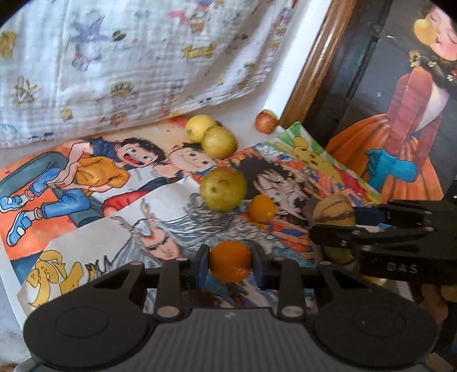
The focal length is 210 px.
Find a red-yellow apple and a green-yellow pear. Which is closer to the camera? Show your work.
Red-yellow apple: pixel (266, 121), depth ~ 55.9 cm
Green-yellow pear: pixel (223, 188), depth ~ 22.3 cm
Compare the depths: 22.3 < 55.9
Closer: green-yellow pear
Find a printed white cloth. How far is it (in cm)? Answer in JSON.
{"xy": [128, 65], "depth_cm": 20.3}
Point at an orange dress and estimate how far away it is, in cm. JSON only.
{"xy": [400, 120], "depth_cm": 58.8}
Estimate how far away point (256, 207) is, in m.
0.261
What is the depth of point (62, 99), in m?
0.159
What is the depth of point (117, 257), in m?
0.152
